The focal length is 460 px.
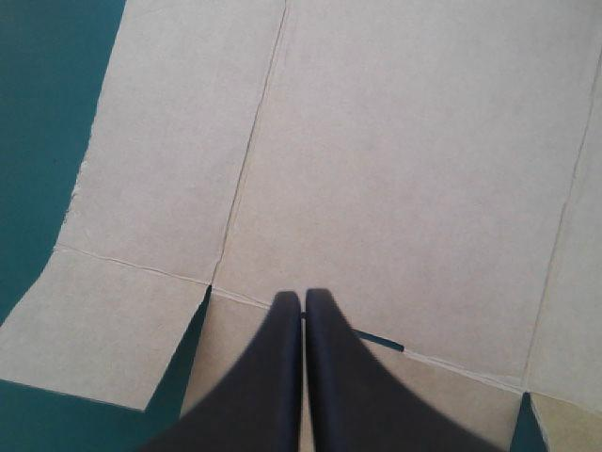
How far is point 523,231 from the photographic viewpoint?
0.242m

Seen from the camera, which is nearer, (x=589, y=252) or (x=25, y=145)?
(x=589, y=252)

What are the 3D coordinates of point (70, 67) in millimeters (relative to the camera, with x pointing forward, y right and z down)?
(336, -162, -97)

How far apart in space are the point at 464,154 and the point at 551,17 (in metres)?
0.084

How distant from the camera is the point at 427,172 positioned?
25.9 centimetres

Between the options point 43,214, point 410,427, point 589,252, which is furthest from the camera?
point 43,214

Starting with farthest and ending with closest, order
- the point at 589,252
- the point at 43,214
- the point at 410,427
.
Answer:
the point at 43,214 > the point at 589,252 > the point at 410,427

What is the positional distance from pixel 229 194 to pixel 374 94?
0.107 metres

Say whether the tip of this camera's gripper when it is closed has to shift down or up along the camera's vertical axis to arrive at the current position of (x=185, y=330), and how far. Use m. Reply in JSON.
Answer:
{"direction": "down", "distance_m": 0.043}

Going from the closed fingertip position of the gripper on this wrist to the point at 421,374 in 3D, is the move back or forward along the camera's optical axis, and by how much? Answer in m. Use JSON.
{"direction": "forward", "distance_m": 0.130}

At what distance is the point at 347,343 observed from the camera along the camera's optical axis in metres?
0.089

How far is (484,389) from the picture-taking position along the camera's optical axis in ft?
0.790

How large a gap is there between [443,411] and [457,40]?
20.1 cm

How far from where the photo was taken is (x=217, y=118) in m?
0.300

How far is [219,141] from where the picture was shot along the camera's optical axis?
29.8cm

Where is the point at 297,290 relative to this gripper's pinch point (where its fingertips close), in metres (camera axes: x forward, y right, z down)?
(0.154, -0.001, 0.020)

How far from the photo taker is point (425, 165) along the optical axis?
0.259 meters

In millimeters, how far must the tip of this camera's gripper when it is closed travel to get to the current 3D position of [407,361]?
154

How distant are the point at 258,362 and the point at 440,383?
195mm

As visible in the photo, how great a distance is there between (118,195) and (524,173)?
24.9 cm

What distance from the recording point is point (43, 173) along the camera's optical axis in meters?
0.334

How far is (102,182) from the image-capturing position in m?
0.320

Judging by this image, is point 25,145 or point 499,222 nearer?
point 499,222

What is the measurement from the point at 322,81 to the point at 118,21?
157 mm

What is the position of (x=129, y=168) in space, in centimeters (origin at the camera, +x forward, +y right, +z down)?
(31.5, -11.3, -2.3)

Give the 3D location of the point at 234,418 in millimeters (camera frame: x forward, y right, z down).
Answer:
(66, -9, 30)

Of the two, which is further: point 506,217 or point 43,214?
point 43,214
